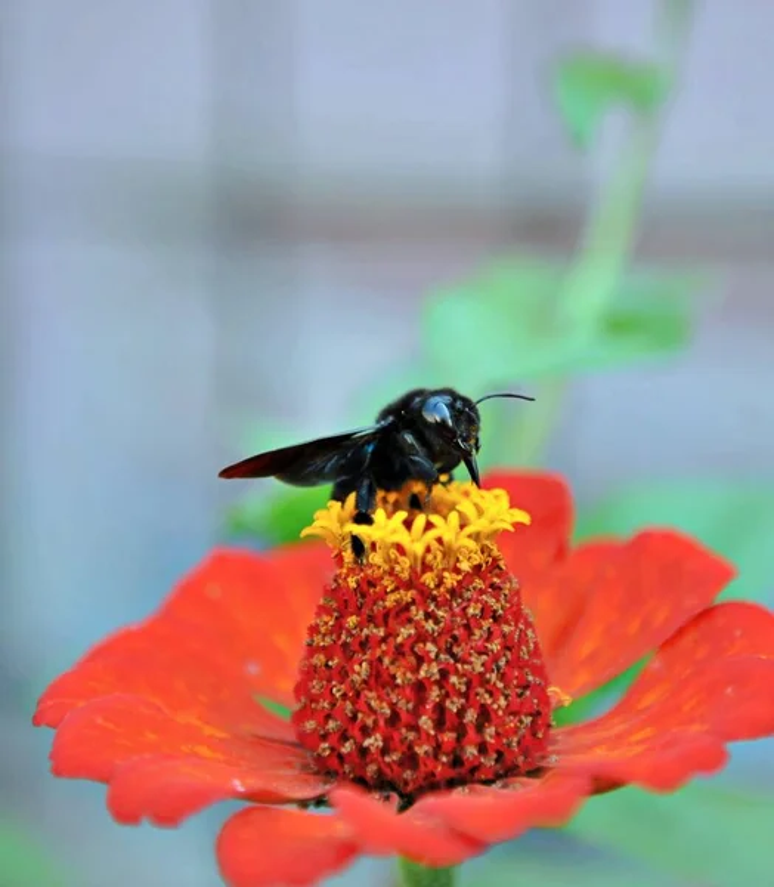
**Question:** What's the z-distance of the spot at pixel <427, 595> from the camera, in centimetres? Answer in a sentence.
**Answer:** The photo places the spot at pixel <427, 595> at a depth of 16.5 cm.

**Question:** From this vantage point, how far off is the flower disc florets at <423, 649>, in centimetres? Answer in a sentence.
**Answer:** The flower disc florets at <423, 649> appear at a camera distance of 16.2 cm.

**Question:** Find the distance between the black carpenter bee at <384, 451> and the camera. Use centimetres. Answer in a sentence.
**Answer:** In camera coordinates, the black carpenter bee at <384, 451> has a depth of 16.8 cm.

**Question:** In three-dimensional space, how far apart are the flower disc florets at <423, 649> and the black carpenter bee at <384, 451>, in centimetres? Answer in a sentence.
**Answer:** The direct distance between the flower disc florets at <423, 649> and the black carpenter bee at <384, 451> works out to 1.9 cm.

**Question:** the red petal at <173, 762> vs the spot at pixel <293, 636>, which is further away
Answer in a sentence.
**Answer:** Of the red petal at <173, 762> and the spot at pixel <293, 636>, the one sitting further away is the spot at pixel <293, 636>.

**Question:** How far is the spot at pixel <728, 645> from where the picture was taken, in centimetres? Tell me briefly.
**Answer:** The spot at pixel <728, 645> sits 15.9 cm from the camera.

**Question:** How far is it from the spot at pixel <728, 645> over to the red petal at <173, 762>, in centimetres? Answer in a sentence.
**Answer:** The distance of the spot at pixel <728, 645> from the red petal at <173, 762> is about 4.8 cm.

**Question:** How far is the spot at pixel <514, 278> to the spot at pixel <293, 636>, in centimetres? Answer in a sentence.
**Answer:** The distance separating the spot at pixel <514, 278> and the spot at pixel <293, 636> is roughly 7.4 cm.

